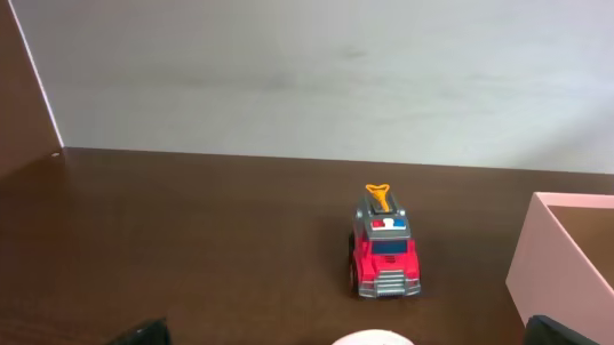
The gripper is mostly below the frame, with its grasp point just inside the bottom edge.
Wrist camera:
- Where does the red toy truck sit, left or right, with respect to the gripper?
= right
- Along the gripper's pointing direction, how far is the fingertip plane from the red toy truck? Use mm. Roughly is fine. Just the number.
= 211
